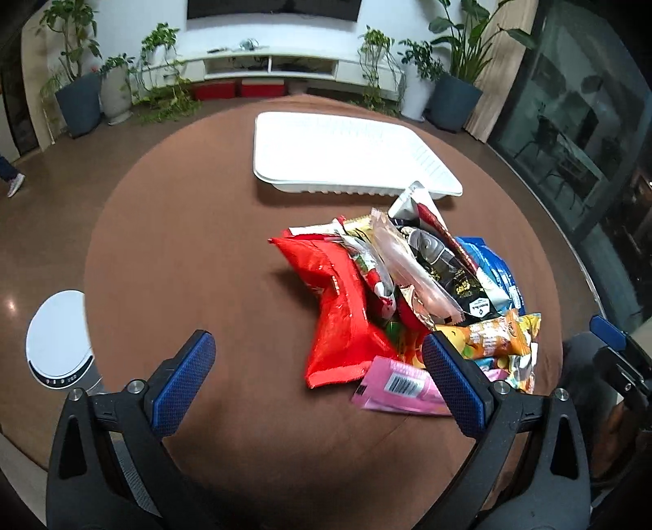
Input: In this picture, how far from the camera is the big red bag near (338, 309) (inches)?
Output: 6.4 inches
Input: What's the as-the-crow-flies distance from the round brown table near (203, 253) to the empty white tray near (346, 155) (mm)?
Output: 272 millimetres
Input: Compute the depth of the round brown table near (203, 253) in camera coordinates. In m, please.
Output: 0.234 metres
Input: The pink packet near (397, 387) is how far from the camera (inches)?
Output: 6.2 inches
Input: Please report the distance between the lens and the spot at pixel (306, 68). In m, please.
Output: 1.612 metres
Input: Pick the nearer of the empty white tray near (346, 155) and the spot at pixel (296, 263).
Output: the spot at pixel (296, 263)
